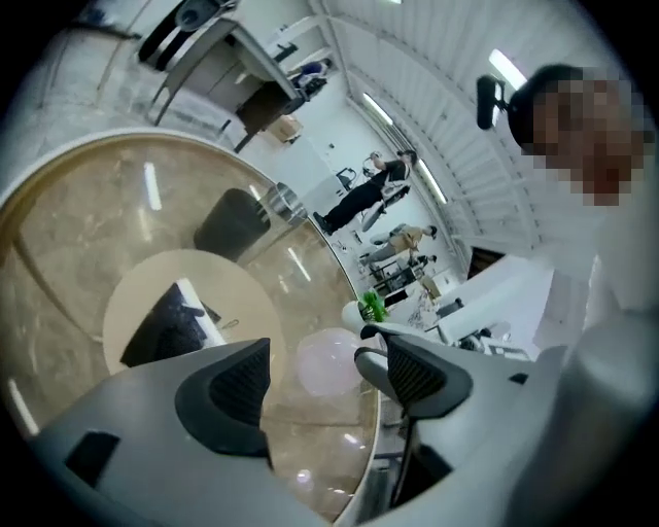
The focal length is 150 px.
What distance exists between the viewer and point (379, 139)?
393.9 centimetres

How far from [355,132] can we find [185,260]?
5.760 meters

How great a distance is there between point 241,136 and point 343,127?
4323 millimetres

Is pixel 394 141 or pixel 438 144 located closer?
pixel 438 144

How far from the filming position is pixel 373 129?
12.829 feet

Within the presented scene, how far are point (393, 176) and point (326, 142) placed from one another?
13.392 ft

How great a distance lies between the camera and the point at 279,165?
6.041ft

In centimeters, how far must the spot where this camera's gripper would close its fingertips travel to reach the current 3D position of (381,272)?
397.1

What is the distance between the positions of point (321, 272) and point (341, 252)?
197.0cm

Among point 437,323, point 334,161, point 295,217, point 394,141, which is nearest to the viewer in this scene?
point 295,217

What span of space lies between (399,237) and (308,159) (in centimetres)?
200.7

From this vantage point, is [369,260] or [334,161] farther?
[334,161]

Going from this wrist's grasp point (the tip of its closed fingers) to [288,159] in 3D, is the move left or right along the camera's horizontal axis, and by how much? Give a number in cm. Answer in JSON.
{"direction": "left", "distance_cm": 55.4}

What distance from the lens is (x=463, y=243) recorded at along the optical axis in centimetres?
354.7

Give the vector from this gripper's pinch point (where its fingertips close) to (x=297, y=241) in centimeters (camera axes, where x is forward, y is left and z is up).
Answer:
(32.8, 10.3, 11.8)

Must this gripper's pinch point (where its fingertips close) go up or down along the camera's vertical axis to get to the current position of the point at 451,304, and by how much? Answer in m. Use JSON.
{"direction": "down", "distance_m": 0.591}

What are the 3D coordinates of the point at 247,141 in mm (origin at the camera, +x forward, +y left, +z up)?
(1065, 727, 1079)

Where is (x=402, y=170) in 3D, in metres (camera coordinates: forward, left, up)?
(1.625, -0.870, 1.137)

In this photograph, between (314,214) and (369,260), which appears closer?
(314,214)

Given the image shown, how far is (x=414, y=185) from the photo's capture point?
4103 millimetres

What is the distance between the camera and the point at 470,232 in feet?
10.316

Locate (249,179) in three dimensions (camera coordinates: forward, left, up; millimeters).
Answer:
(297, 178, 186)

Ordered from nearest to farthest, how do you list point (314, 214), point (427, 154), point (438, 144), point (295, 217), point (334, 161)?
point (295, 217), point (314, 214), point (438, 144), point (427, 154), point (334, 161)

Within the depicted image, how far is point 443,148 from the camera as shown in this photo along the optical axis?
245.1 centimetres

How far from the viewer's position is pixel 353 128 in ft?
13.275

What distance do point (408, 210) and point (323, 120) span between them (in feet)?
13.710

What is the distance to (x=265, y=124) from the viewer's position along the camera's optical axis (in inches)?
39.45
